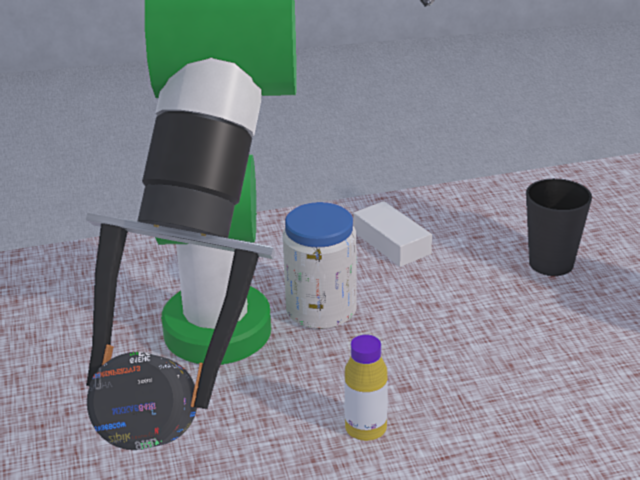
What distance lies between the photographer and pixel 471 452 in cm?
111.2

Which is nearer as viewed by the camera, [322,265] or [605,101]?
[322,265]

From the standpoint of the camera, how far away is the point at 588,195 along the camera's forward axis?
1.34 metres

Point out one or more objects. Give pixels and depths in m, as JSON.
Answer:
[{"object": "box", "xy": [392, 233], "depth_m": 1.398}]

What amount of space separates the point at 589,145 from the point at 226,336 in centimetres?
249.6

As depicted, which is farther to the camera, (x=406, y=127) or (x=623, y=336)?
(x=406, y=127)

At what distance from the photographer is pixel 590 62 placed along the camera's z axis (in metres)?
3.58

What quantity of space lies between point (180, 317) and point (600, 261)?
20.74 inches

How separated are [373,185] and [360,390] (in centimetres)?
188.3

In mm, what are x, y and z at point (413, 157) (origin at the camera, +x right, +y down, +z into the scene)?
(257, -227, 3076)

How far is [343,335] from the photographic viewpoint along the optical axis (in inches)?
50.23

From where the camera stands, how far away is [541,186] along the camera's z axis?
1365 mm

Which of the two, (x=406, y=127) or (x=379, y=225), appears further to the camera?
(x=406, y=127)

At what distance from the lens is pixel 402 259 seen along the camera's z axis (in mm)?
1385

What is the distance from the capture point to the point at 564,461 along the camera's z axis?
43.24 inches

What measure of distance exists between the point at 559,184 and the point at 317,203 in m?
0.31

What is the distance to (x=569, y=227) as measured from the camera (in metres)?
1.32

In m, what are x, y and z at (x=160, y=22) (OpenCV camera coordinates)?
(-0.110, -0.150, 0.772)
